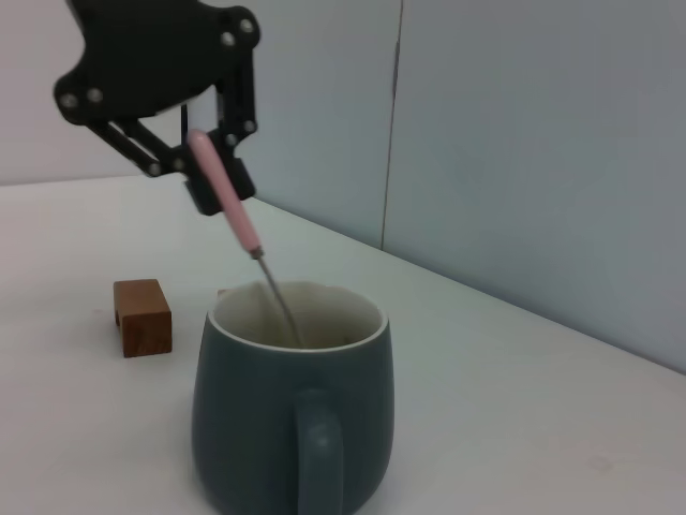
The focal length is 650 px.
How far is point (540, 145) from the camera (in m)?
0.509
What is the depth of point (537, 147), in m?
0.512
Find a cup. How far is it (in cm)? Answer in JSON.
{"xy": [278, 417], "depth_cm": 24.6}
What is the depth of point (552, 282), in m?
0.524
